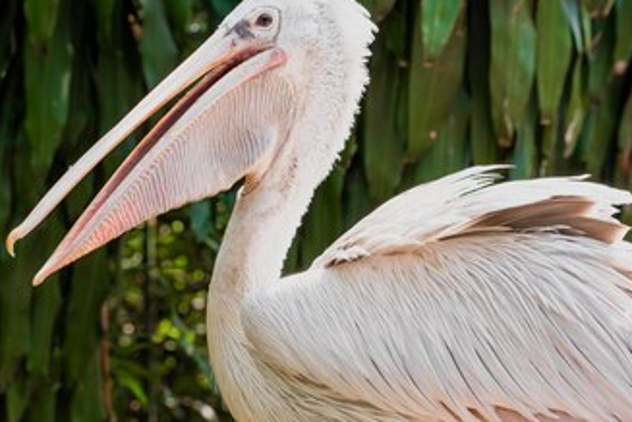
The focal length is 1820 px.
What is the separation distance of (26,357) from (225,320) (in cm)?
171

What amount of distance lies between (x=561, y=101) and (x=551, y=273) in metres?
1.84

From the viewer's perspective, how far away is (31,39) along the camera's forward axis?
385cm

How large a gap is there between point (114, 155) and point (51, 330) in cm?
43

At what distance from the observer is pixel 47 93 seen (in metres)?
3.90

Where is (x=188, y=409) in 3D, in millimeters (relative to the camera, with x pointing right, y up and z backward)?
(-429, -666, -6092)

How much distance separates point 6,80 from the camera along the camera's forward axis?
4.18 m

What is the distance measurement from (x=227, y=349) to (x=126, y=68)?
5.75 feet

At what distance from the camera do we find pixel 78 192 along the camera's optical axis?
13.1 ft

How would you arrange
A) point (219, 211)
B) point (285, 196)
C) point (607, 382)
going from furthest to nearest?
1. point (219, 211)
2. point (285, 196)
3. point (607, 382)

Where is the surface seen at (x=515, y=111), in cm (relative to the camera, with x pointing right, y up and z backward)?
(42, 21, -386)

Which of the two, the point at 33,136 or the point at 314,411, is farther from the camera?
the point at 33,136

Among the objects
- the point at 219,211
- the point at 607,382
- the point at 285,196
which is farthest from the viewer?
the point at 219,211

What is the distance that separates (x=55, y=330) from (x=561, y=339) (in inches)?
83.6

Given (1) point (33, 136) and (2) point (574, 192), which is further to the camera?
(1) point (33, 136)

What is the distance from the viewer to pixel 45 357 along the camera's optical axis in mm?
4045

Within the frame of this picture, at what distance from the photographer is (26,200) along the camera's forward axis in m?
4.05

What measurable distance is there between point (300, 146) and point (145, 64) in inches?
50.6

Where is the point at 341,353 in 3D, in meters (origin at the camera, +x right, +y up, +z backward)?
(0.03, -0.18, -2.36)

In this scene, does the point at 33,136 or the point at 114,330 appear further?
the point at 114,330

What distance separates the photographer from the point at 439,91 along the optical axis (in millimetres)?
3888

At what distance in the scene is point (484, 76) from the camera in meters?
3.98

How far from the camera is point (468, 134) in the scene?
400cm
